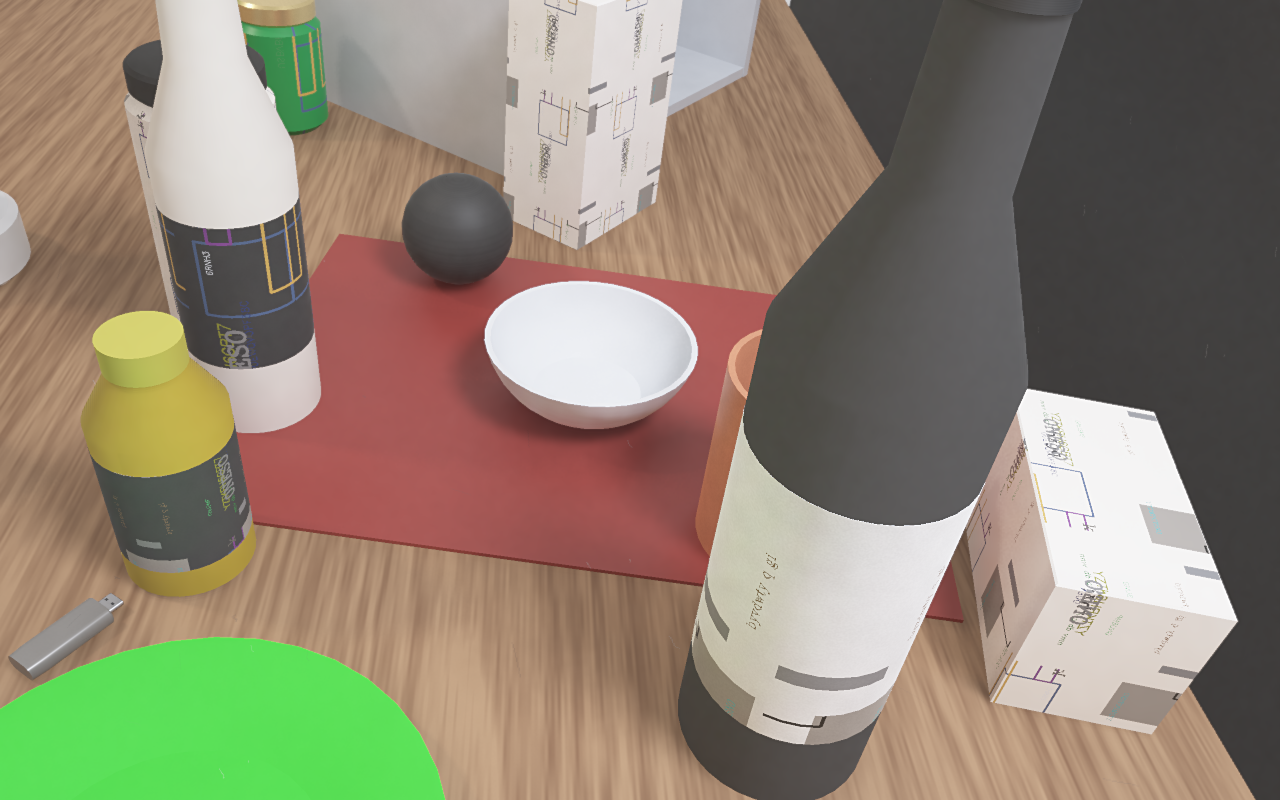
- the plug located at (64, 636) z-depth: 15.1 in.
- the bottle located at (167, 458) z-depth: 14.5 in.
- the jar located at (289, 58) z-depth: 28.1 in.
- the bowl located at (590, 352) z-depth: 22.3 in.
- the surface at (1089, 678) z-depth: 15.8 in.
